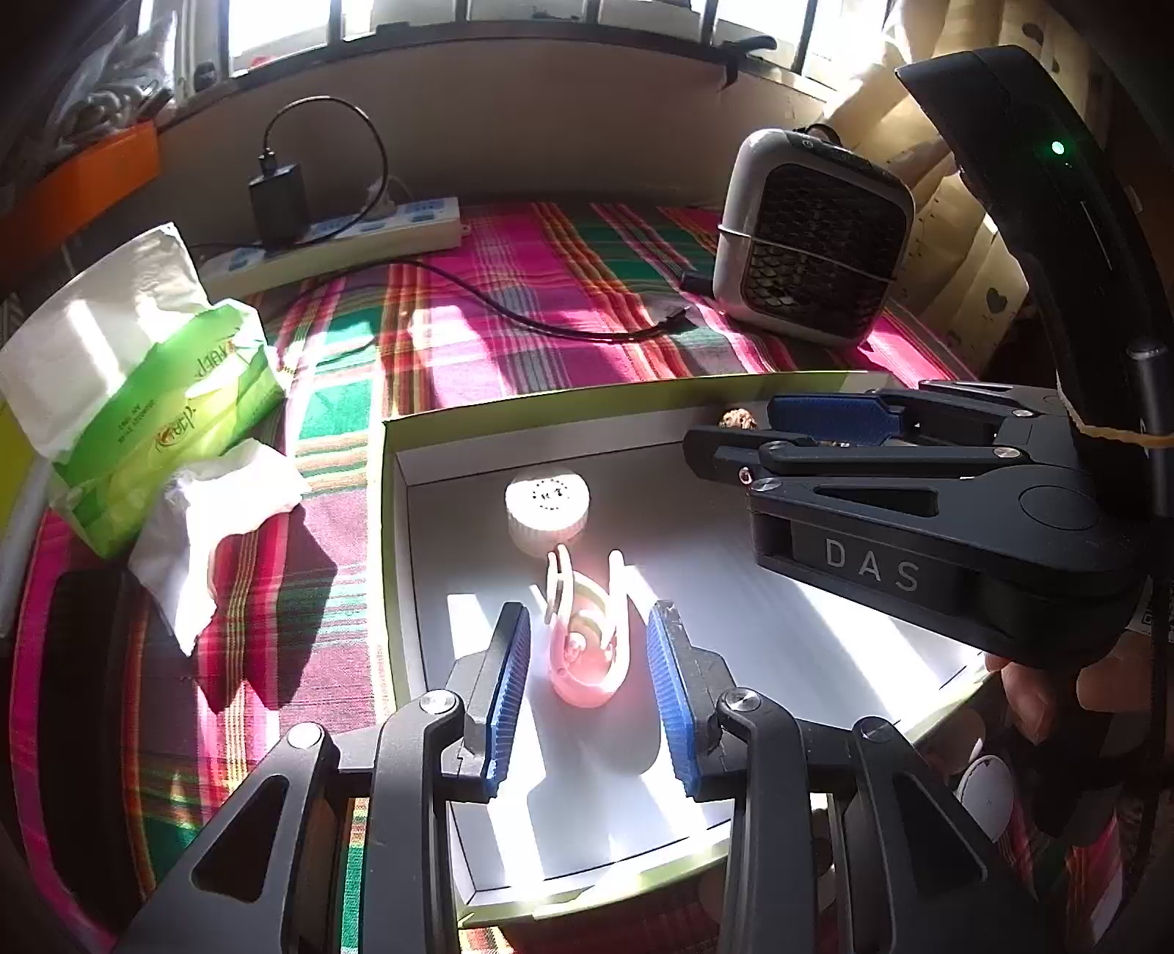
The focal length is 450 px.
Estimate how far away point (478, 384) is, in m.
0.204
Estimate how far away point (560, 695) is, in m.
0.123
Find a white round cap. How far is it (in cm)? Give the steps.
Position in the image: (547, 509)
Endpoints: (507, 522), (588, 508)
Apparent size = √((588 - 507)² + (522 - 508)²) = 82 px
Physical size ≈ 2.6 cm
Distance from the camera = focal length × physical size / apparent size = 450 × 2.6 / 82 = 14.3 cm
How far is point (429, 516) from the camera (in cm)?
15.7
